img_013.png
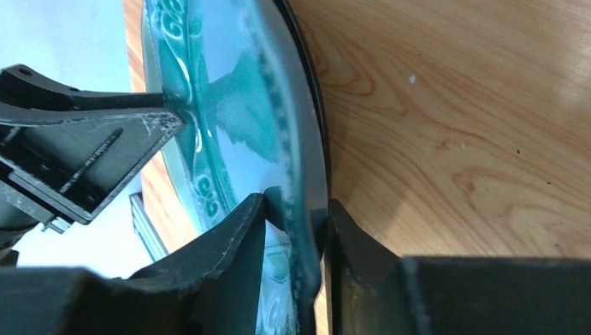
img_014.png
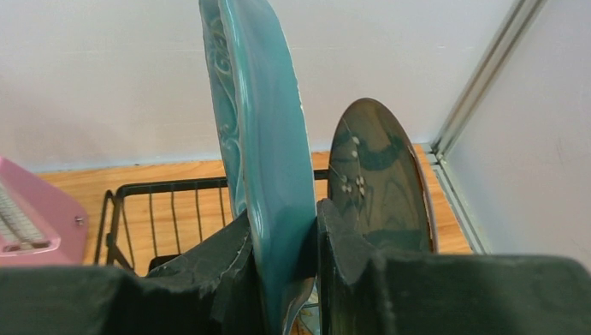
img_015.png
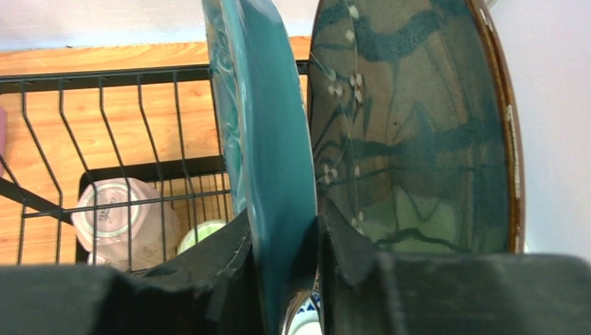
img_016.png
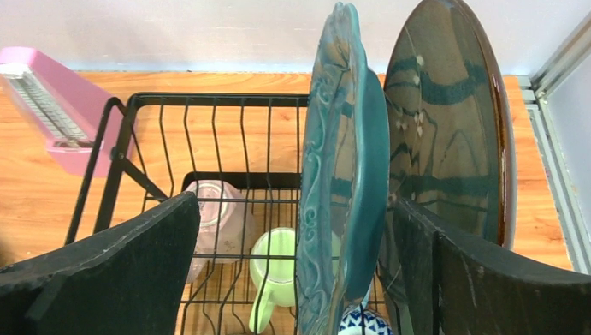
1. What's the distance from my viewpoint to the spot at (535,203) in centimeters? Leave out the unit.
52.2
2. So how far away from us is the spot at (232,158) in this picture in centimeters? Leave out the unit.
56.4
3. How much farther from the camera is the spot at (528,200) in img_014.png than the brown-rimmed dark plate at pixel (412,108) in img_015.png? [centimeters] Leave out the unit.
44.7
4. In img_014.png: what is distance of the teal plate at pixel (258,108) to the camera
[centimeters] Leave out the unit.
11.0
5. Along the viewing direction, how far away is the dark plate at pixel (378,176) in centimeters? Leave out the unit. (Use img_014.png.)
28.3
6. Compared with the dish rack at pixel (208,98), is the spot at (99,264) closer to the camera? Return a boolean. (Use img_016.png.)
true
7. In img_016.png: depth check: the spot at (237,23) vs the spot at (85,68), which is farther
spot at (85,68)
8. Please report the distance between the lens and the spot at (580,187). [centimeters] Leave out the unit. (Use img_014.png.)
49.3
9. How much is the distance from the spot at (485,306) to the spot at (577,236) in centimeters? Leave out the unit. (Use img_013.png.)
10.4
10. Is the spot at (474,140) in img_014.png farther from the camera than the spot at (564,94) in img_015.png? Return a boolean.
true
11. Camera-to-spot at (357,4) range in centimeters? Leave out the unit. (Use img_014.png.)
50.9
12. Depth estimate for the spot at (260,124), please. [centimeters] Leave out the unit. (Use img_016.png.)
58.8
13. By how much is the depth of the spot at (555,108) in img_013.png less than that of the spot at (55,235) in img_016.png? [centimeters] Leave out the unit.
42.0
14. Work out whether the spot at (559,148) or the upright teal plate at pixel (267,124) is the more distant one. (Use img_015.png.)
spot at (559,148)
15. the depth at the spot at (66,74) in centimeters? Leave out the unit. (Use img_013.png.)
45.2
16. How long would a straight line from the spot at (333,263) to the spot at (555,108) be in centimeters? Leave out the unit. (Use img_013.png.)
8.0
